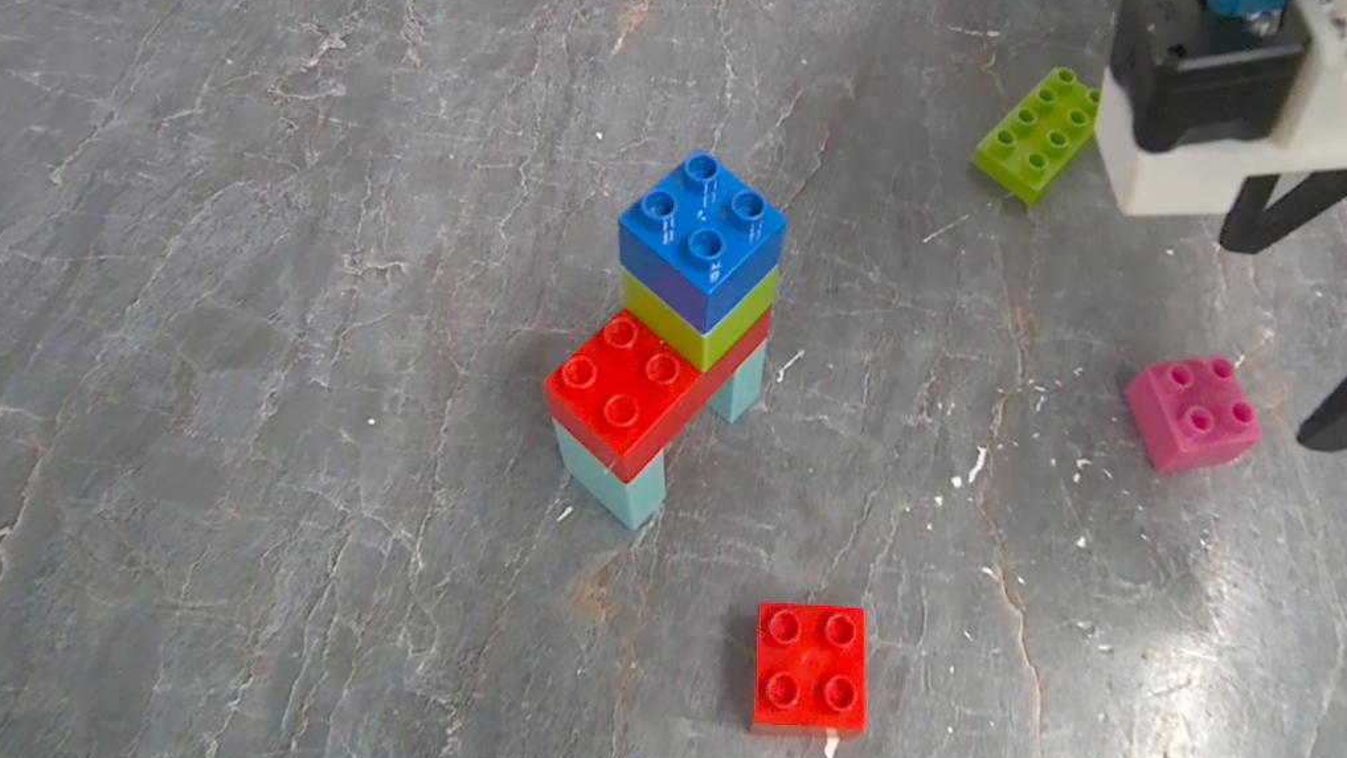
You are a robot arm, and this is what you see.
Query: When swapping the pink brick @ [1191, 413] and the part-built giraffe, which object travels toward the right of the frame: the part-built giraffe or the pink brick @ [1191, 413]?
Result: the part-built giraffe
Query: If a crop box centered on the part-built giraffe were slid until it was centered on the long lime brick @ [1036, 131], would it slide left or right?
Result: right
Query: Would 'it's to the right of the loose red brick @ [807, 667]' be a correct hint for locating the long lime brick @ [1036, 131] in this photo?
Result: yes
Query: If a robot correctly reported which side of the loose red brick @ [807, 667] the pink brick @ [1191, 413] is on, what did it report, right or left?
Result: right
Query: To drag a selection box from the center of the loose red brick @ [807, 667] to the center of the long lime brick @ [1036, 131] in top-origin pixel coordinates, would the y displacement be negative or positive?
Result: negative
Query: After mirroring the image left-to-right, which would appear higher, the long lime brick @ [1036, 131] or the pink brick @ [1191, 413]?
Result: the long lime brick
